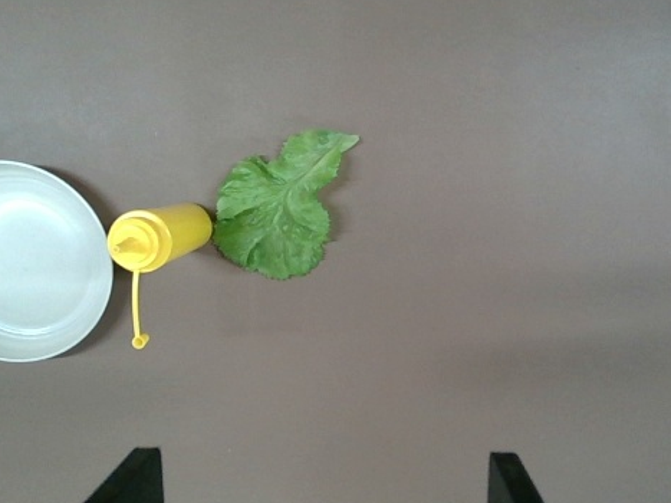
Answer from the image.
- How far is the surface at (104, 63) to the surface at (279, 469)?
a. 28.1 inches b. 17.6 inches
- b
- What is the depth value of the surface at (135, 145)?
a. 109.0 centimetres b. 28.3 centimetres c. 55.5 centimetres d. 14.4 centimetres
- c
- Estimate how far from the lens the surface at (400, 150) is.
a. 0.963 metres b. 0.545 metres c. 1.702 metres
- b
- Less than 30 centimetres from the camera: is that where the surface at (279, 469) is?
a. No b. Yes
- a
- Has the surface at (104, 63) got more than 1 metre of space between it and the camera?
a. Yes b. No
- b
